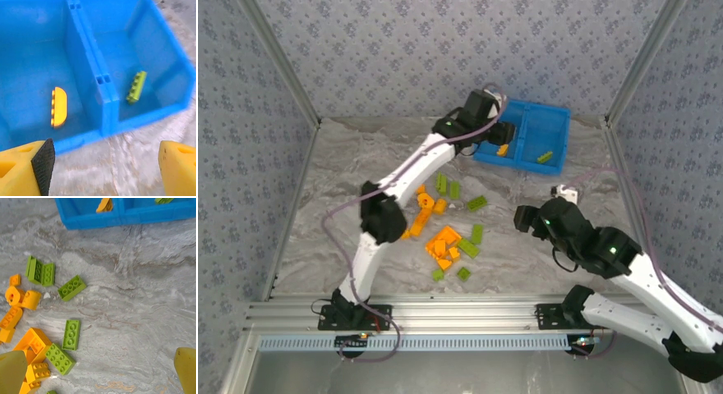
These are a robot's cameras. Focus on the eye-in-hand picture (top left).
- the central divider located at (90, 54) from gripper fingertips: 19cm
